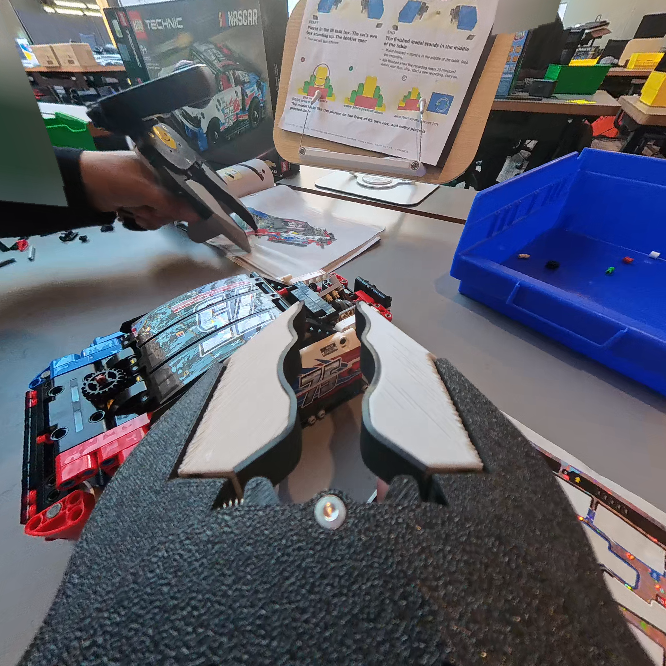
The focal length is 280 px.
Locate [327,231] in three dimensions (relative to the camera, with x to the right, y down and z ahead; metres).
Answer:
(-0.009, -0.153, 0.419)

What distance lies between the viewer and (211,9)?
485mm

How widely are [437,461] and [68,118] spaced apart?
34.86 inches

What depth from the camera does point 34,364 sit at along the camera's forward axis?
240 mm

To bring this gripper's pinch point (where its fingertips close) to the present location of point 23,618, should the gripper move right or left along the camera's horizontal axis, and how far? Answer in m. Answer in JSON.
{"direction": "left", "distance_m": 0.145}

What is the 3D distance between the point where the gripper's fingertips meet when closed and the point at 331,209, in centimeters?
38.8

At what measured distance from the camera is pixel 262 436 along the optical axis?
0.069 m

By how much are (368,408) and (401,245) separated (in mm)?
359

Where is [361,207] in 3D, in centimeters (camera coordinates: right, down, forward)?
(5.1, -22.1, 49.4)

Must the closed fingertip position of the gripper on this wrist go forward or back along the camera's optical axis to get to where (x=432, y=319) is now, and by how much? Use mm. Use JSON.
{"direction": "forward", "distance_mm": 129}

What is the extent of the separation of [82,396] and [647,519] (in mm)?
329

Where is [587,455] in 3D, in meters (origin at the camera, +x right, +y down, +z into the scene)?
(0.169, 0.082, 0.185)

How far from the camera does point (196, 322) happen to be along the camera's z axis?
0.176 meters

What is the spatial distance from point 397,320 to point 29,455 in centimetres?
27.4

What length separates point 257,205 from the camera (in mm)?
446

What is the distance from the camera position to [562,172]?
13.81 inches

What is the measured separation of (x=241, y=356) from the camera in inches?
3.81

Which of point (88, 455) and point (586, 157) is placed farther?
point (586, 157)

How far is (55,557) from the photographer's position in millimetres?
147

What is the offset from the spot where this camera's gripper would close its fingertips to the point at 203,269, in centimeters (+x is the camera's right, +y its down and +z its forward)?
(-16.1, -6.5, 19.6)

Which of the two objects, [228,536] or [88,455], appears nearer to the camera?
[228,536]

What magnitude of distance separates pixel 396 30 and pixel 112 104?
394 millimetres

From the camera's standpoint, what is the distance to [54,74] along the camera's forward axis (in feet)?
8.413

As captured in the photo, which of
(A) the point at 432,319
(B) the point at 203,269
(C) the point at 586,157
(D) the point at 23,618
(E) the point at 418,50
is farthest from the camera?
(E) the point at 418,50

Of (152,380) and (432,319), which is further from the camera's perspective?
(432,319)

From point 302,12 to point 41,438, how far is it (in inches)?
25.27

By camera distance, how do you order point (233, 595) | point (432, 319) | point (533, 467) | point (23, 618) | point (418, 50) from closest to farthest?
point (233, 595)
point (533, 467)
point (23, 618)
point (432, 319)
point (418, 50)
